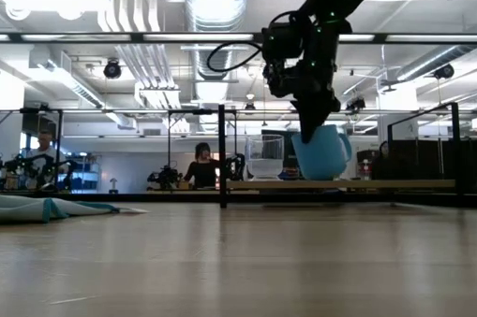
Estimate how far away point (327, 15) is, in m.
0.529
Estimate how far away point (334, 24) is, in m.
0.521
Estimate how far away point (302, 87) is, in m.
0.469
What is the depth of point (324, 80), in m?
0.524
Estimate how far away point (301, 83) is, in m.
0.470
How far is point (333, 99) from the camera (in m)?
0.584
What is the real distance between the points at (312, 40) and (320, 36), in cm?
1.4
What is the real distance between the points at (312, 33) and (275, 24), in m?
0.086
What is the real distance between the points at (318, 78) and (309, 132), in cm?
9.4
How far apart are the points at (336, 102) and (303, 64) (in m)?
0.105
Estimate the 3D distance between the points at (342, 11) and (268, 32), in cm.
13.0
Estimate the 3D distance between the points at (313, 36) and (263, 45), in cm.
9.1
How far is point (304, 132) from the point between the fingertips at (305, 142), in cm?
2.1
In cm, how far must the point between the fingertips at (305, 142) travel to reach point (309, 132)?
2.3
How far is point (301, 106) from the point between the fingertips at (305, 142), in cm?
6.7
